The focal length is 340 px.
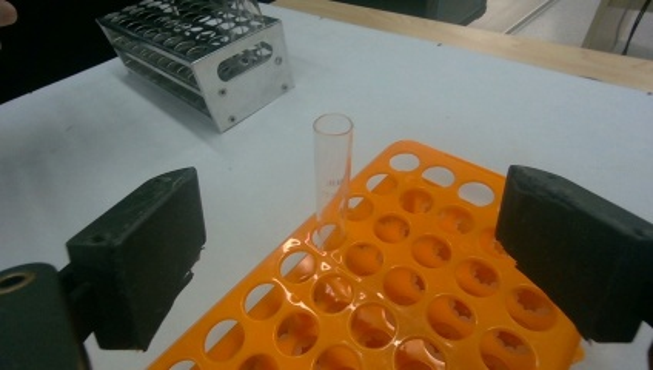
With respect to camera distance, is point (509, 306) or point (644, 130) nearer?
point (509, 306)

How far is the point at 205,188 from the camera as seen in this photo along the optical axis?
279 mm

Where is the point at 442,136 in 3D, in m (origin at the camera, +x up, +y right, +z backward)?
(0.041, 0.099, -0.284)

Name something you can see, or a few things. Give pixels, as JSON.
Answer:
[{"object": "clear tube", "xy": [334, 164]}]

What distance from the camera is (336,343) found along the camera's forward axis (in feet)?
0.438

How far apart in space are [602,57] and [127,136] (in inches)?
20.63

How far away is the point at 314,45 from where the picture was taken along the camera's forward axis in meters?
0.441

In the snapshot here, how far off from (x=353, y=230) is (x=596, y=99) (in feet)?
0.882

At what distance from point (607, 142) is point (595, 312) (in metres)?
0.251

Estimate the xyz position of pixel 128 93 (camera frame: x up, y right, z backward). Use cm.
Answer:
(11.5, -24.9, -41.9)

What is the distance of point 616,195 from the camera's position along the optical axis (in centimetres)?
22.0

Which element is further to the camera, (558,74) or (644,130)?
(558,74)

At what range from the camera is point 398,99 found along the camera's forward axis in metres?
0.330

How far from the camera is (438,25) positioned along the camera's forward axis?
1.575 feet

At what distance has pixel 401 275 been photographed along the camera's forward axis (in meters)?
0.153

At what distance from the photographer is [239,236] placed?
239 millimetres

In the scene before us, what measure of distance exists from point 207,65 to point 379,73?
0.182 meters

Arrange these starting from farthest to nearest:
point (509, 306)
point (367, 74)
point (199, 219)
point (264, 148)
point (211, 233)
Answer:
point (367, 74)
point (264, 148)
point (211, 233)
point (509, 306)
point (199, 219)
